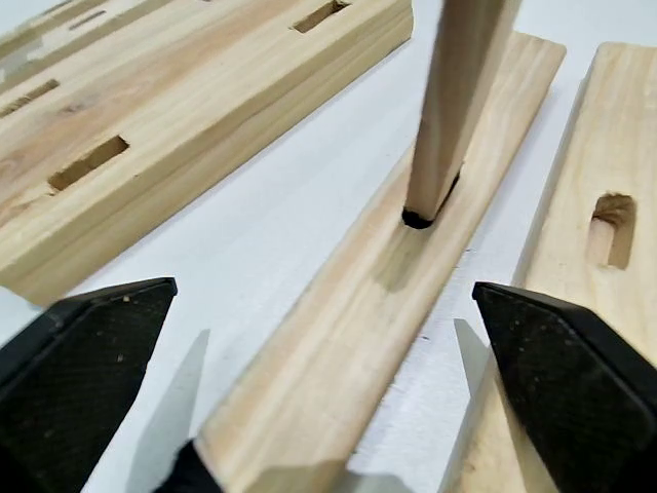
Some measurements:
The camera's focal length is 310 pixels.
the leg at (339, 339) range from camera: 9.6 centimetres
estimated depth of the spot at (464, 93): 6.3 centimetres
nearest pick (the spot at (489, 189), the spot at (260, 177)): the spot at (489, 189)
